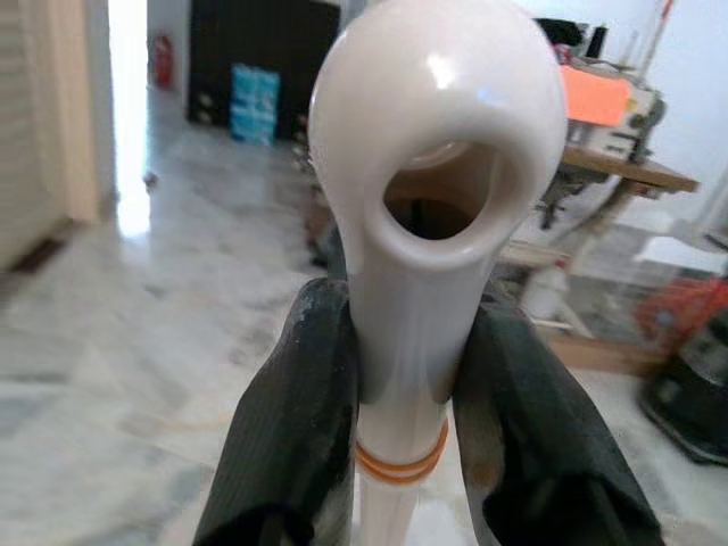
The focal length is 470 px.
> camera to the spot at (106, 493) distance pls
[centimetres]
89.9 cm
> please estimate depth for the broom handle at pixel (438, 216)
[centimetres]
7.1 cm
> How far is the spot at (138, 446) from me, looking through this camera in centimetres?
98.8 cm
> Where along the depth axis is the spot at (385, 452), counting from the camera in centimetres?
10.1 cm
> Along the viewing direction, how far away is the spot at (72, 455) in centimetres?
94.1 cm
> in the picture how much farther away the spot at (183, 521) is than the spot at (237, 438)
[centimetres]
82.9 cm
